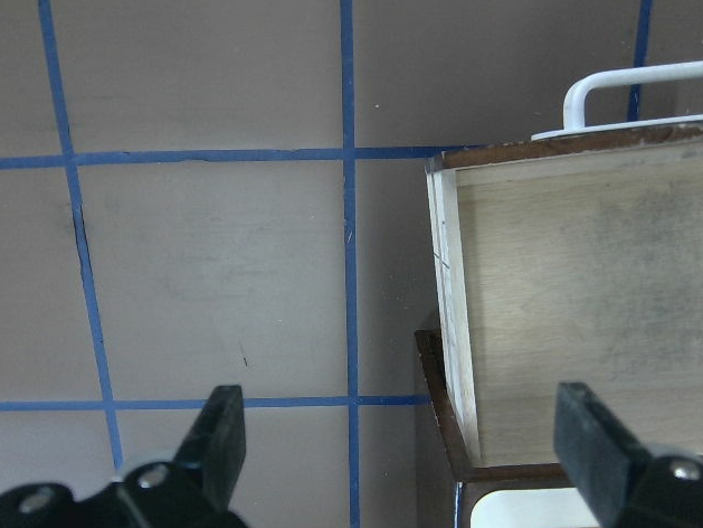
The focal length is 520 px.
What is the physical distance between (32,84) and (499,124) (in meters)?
0.389

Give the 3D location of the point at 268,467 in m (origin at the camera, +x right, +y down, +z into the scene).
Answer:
(-0.084, 0.206, 0.532)

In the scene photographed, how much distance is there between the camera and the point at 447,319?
1.162 feet

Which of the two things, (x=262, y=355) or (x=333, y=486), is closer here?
(x=262, y=355)

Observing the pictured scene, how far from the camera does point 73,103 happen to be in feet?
1.438

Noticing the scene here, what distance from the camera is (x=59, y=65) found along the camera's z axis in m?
0.430

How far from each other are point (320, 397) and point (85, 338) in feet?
0.748

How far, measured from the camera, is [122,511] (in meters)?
0.092

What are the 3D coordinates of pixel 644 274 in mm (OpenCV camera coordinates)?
(198, 7, 350)

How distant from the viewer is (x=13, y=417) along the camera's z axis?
0.520 metres

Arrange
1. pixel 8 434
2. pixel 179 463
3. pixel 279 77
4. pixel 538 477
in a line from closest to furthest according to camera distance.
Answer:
pixel 179 463 < pixel 538 477 < pixel 279 77 < pixel 8 434

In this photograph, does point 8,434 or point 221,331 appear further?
point 8,434

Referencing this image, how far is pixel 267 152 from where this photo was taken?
1.466ft

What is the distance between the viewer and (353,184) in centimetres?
45.4

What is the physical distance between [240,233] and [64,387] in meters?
0.236

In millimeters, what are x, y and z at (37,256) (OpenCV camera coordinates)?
(-282, -7, 475)

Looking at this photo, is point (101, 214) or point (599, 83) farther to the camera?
point (101, 214)

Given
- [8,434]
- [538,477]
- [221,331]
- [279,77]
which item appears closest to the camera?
[538,477]

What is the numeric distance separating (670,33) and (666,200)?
0.562 feet

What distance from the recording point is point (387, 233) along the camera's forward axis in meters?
0.465

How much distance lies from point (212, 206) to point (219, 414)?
357mm

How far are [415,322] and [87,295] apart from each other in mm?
303

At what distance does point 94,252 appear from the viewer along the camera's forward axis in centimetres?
47.3
